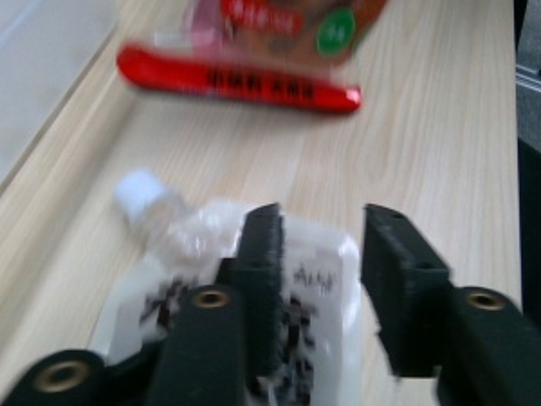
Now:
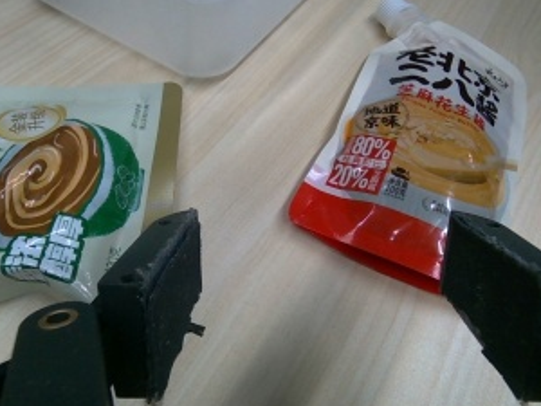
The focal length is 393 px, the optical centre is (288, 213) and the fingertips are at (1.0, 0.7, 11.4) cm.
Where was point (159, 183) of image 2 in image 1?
out of view
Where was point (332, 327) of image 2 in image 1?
out of view
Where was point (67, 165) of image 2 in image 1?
out of view
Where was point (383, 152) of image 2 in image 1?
out of view
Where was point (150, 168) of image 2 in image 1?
out of view
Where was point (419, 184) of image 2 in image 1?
out of view
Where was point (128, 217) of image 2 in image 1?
out of view
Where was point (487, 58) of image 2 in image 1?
[301, 238]
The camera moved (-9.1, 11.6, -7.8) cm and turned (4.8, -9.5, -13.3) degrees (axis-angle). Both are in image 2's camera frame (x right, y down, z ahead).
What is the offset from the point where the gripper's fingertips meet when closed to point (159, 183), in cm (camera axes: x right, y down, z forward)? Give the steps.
In image 1: out of view, so can't triangulate
Depth: about 16.2 cm
Right of the camera = (x - centre x) * depth / focal length = (159 - 288) * 16.2 / 393 = -5.3 cm
Down from the camera = (y - centre y) * depth / focal length = (183 - 213) * 16.2 / 393 = -1.2 cm
Offset = (right, down, depth) - fingertips = (-5.3, -1.2, 16.2) - (1.0, 0.7, 11.4) = (-6.3, -1.9, 4.8) cm
Between the fingers? no
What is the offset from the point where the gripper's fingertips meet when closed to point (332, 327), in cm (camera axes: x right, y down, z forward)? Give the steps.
In image 1: out of view, so can't triangulate
Depth: about 14.8 cm
Right of the camera = (x - centre x) * depth / focal length = (332 - 288) * 14.8 / 393 = 1.7 cm
Down from the camera = (y - centre y) * depth / focal length = (327 - 213) * 14.8 / 393 = 4.3 cm
Offset = (right, down, depth) - fingertips = (1.7, 4.3, 14.8) - (1.0, 0.7, 11.4) = (0.7, 3.6, 3.4) cm
Between the fingers? no
